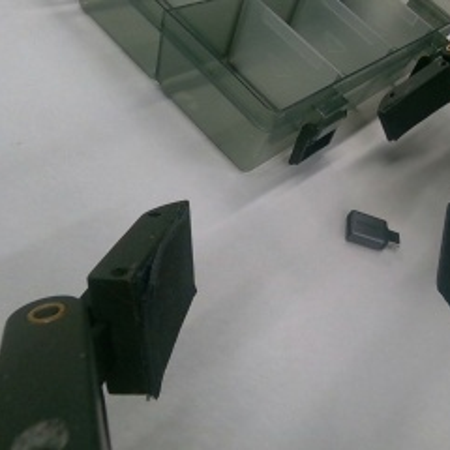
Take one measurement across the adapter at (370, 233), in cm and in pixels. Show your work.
Actual size ≈ 1.5 cm
Edges: (367, 246), (376, 217)
Size in pixels = sqrt((376 - 367)^2 + (246 - 217)^2) = 30 px
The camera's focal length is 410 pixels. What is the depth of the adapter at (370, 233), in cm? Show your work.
Distance from the camera = focal length * actual size / size in pixels = 410 * 1.5 / 30 = 20.5 cm
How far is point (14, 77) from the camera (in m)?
0.17
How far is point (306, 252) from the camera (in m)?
0.18
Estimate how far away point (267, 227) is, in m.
0.18
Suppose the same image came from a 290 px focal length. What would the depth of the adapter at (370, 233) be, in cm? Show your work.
Distance from the camera = focal length * actual size / size in pixels = 290 * 1.5 / 30 = 14.5 cm
